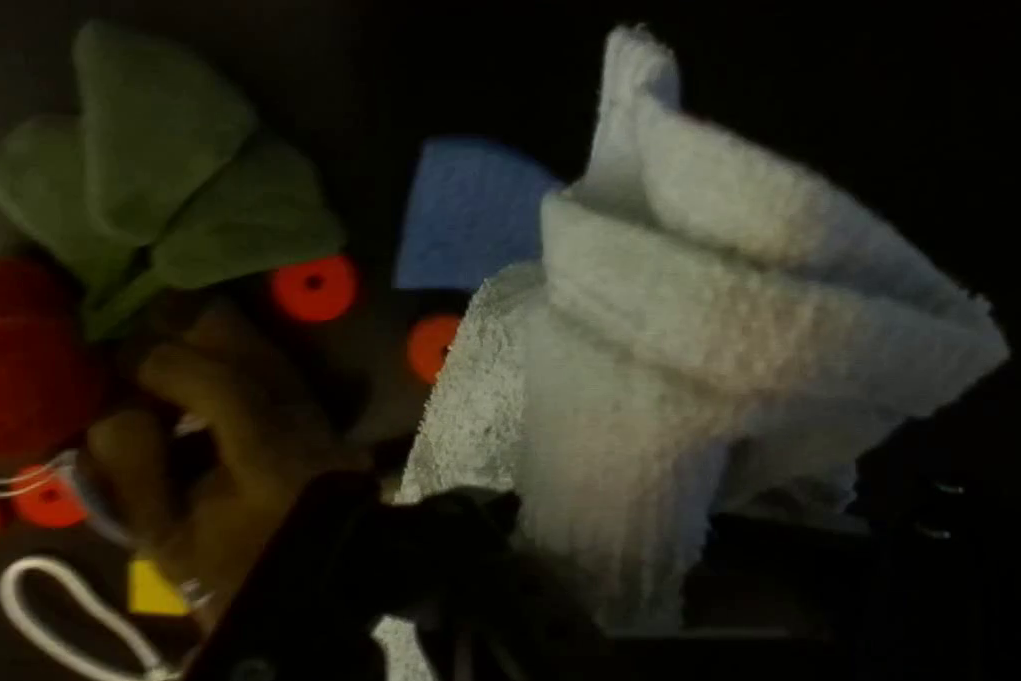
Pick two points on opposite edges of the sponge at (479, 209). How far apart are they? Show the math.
Real size ≈ 6.6 cm
Opposite edges: (460, 288), (496, 143)
Size in pixels = √((496 − 460)² + (288 − 143)²) = 149 px
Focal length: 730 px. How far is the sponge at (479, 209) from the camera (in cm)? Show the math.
Depth = focal length × real size ÷ size in pixels = 730 × 6.6 ÷ 149 = 32.3 cm
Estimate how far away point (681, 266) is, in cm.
11.1
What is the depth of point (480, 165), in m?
0.315
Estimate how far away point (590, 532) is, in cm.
11.9
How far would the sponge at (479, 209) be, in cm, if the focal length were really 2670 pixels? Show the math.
Depth = focal length × real size ÷ size in pixels = 2670 × 6.6 ÷ 149 = 118.3 cm
